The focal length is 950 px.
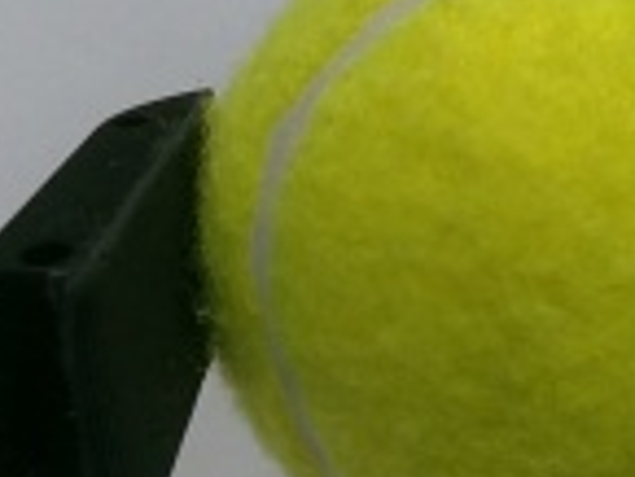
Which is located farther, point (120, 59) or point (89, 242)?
point (120, 59)

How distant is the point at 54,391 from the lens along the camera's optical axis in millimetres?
81

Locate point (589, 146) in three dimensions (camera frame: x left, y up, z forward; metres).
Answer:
(-0.022, 0.007, 0.075)

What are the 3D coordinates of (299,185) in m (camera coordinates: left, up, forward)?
(0.001, 0.005, 0.084)

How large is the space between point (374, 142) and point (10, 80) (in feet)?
0.751

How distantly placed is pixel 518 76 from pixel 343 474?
4.1 cm

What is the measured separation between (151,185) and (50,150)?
191 millimetres

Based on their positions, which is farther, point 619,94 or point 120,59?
point 120,59

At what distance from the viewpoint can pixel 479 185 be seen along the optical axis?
0.251ft

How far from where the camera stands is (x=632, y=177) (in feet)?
0.245

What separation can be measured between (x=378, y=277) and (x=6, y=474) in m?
0.034

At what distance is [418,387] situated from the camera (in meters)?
0.083

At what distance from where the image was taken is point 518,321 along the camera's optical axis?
3.05 inches

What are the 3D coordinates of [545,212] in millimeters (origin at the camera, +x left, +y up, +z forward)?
(-18, 2, 75)

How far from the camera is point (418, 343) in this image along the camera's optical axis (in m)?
0.081

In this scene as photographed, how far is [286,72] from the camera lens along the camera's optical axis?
0.087m

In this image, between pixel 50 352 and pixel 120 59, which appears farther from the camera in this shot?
pixel 120 59

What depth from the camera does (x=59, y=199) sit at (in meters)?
0.090

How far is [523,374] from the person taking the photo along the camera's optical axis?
7.8 centimetres
